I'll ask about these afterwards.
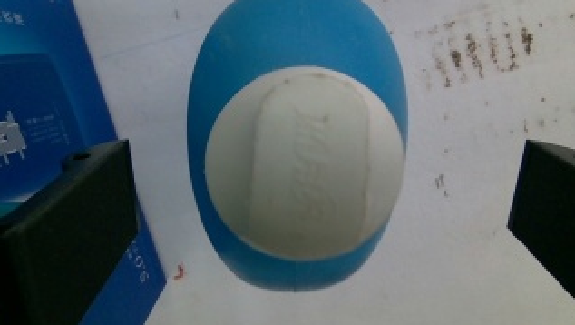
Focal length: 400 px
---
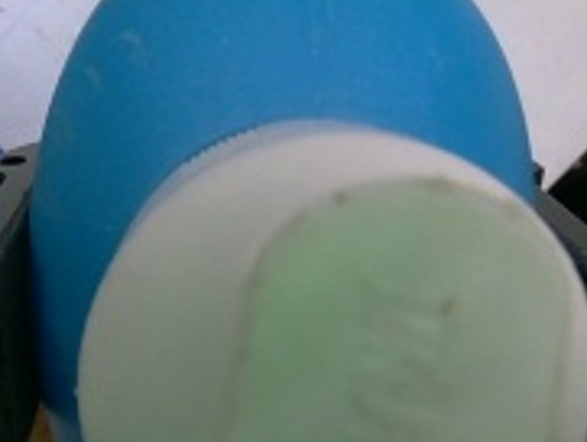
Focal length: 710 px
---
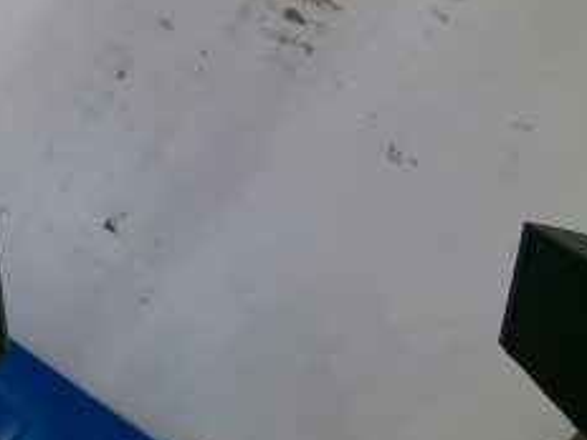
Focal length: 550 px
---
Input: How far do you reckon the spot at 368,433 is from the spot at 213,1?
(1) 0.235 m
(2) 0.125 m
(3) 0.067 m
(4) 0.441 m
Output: (1) 0.235 m
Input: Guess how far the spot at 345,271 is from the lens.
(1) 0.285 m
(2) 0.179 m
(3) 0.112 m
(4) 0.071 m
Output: (1) 0.285 m
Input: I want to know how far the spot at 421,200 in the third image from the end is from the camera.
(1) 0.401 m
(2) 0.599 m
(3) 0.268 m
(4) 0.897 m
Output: (3) 0.268 m
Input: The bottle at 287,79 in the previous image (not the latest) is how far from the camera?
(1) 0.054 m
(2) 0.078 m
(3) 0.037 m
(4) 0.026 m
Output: (2) 0.078 m
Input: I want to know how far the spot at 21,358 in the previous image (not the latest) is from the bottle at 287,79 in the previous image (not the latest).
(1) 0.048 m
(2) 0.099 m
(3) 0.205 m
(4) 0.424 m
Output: (1) 0.048 m
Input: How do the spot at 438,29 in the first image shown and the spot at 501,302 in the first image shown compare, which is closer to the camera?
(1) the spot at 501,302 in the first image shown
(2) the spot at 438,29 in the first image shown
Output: (2) the spot at 438,29 in the first image shown
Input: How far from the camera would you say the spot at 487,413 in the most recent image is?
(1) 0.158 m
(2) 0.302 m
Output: (2) 0.302 m
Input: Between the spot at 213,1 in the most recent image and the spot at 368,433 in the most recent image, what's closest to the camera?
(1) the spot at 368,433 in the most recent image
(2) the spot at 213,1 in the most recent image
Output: (2) the spot at 213,1 in the most recent image
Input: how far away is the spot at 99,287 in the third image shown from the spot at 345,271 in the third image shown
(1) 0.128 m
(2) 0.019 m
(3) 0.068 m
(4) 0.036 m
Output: (1) 0.128 m
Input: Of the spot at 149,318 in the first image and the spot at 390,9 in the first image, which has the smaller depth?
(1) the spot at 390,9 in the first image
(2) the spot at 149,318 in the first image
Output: (1) the spot at 390,9 in the first image
